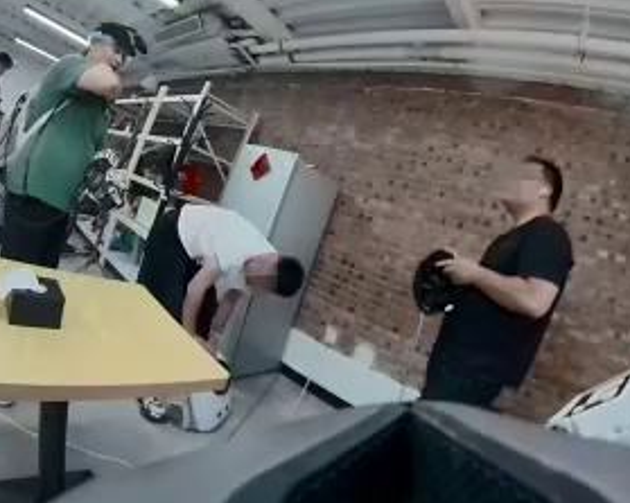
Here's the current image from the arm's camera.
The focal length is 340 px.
[request] The table near (95, 353) and the point at (326, 310): distance? Spell it out.
[reply] One hundred eighty-five centimetres
[request] What's nearer the camera in this picture, the table near (95, 353) or the point at (161, 41)?
[reply] The table near (95, 353)
[request] Along the viewing direction, how far away is the point at (617, 364)? Spell it out.
[reply] One hundred twenty-eight centimetres
